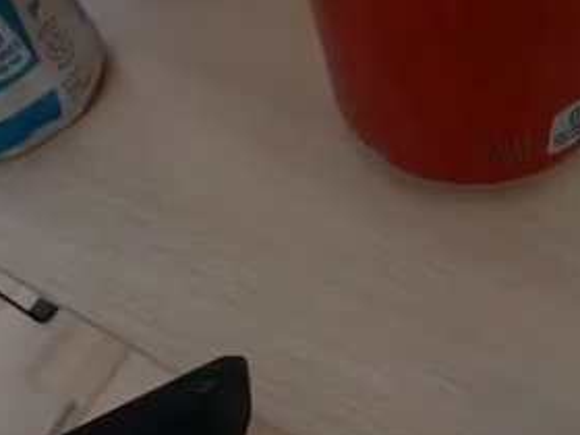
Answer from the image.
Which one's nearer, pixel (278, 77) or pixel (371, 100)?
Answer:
It looks like pixel (371, 100) is nearer.
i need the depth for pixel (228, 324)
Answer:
14 centimeters from the camera.
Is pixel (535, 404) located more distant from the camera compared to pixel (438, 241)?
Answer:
no
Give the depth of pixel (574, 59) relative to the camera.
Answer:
Close to 11 centimeters.
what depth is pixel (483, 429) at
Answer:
Approximately 12 centimeters.
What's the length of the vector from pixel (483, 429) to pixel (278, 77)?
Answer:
About 10 centimeters.
